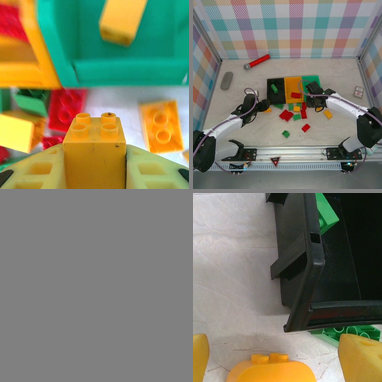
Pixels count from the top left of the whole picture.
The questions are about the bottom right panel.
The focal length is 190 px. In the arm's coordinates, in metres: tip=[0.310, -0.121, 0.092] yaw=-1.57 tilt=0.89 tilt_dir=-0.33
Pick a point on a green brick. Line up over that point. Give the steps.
Green brick: at (325, 213)
Where the gripper would land: (241, 346)
Error right in the picture ≈ 0.071 m
Error up in the picture ≈ 0.127 m
Picture right, in the arm's axes = (cos(yaw), sin(yaw)) = (cos(-1.57), sin(-1.57)) = (0.001, -1.000)
Picture up, in the arm's axes = (-sin(yaw), cos(yaw)) = (1.000, 0.001)
Move = error right * picture right + error up * picture up = 0.071 * (0.001, -1.000) + 0.127 * (1.000, 0.001) = (0.127, -0.071) m
New position = tip + move = (0.310, -0.121) + (0.127, -0.071) = (0.437, -0.192) m
Length of the move = sqrt(0.127^2 + (-0.071)^2) = 0.145 m
Already lined up (within 0.02 m)? 0.145 >= 0.02, so no
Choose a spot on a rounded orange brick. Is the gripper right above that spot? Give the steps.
Rounded orange brick: at (271, 374)
Where the gripper would land: (241, 346)
Error right in the picture ≈ 0.015 m
Error up in the picture ≈ -0.019 m
Picture right, in the arm's axes = (cos(yaw), sin(yaw)) = (cos(-1.57), sin(-1.57)) = (0.001, -1.000)
Picture up, in the arm's axes = (-sin(yaw), cos(yaw)) = (1.000, 0.001)
Move = error right * picture right + error up * picture up = 0.015 * (0.001, -1.000) + (-0.019) * (1.000, 0.001) = (-0.019, -0.015) m
New position = tip + move = (0.310, -0.121) + (-0.019, -0.015) = (0.291, -0.136) m
Length of the move = sqrt((-0.019)^2 + (-0.015)^2) = 0.024 m
Lined up (within 0.02 m)? 0.024 >= 0.02, so no
